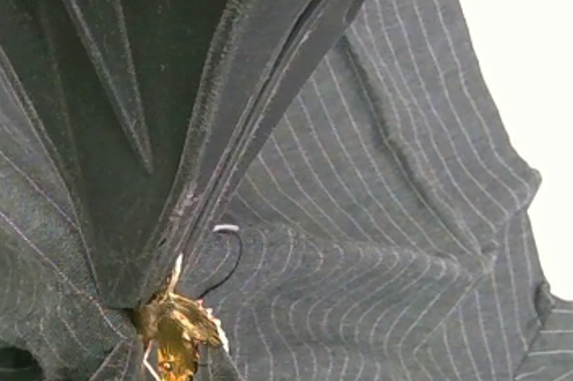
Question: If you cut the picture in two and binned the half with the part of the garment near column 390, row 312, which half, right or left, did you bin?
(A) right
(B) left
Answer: A

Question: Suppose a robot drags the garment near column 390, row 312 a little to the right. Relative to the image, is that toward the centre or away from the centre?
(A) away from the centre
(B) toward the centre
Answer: A

